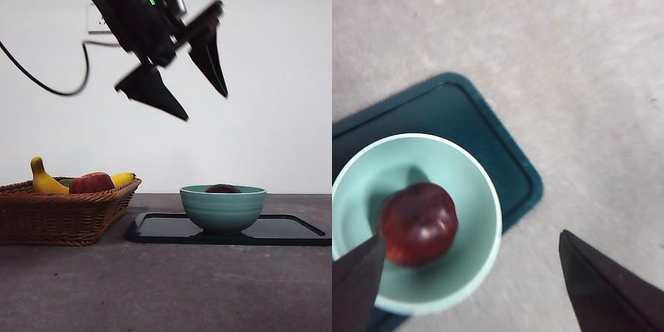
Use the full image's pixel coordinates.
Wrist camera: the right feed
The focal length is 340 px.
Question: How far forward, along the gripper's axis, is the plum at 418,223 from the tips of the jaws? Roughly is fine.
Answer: 4 inches along the approach axis.

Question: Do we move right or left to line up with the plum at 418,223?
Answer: Should be left.

